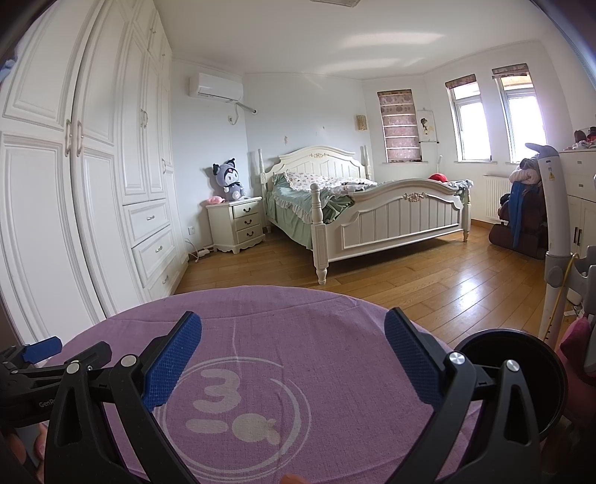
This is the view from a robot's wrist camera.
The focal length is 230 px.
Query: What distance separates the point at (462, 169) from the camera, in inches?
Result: I'd say 105.7 in.
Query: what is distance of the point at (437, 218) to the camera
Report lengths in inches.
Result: 74.2 in from the camera.
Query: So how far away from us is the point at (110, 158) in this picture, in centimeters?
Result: Estimated at 81.6 cm.
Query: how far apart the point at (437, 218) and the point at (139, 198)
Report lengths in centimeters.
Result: 248.1 cm or so.
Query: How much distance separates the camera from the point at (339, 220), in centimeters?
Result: 159.1 cm, roughly.
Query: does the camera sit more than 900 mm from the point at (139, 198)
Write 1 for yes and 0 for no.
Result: 1
